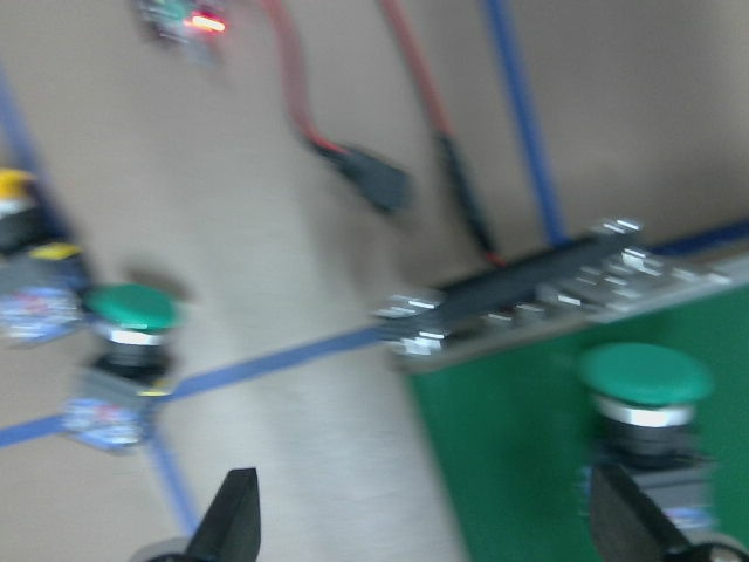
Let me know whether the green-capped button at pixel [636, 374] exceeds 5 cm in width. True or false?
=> false
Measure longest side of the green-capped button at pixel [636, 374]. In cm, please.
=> 5.4
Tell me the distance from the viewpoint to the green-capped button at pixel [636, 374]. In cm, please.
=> 21.1
